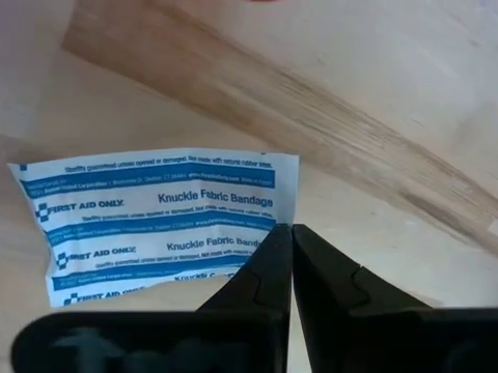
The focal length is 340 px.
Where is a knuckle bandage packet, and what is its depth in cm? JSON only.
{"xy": [156, 217], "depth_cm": 11.6}
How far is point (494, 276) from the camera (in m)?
0.176
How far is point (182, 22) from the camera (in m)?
0.095
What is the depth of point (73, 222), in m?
0.111
